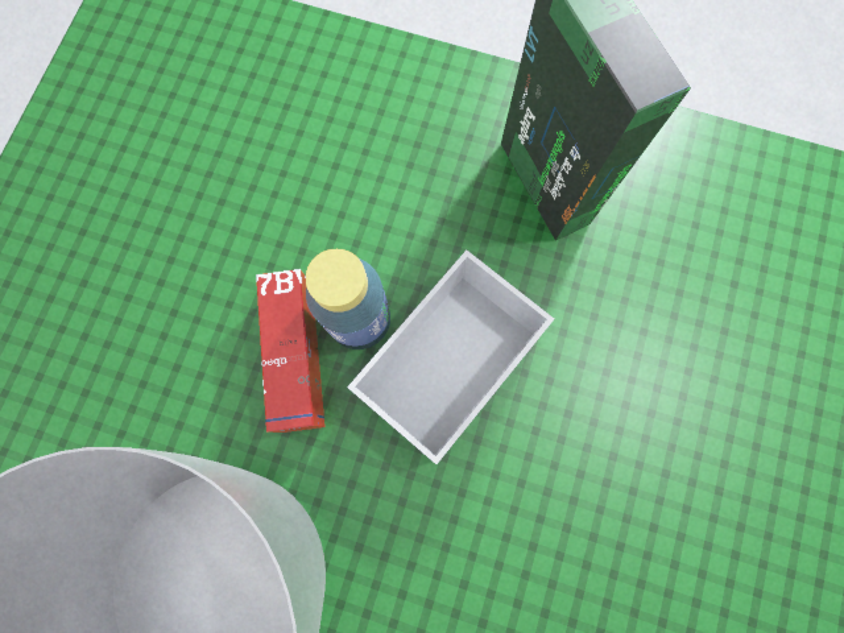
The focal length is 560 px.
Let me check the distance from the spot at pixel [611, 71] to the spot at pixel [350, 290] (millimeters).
154

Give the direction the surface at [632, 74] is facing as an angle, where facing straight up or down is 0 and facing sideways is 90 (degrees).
0

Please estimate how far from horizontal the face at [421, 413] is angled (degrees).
0

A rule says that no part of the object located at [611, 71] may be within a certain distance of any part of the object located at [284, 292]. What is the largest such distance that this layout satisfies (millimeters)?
163

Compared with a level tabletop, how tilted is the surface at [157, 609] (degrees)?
0

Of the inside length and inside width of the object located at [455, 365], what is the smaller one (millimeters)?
60

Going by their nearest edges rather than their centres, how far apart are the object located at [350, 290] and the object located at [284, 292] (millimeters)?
7

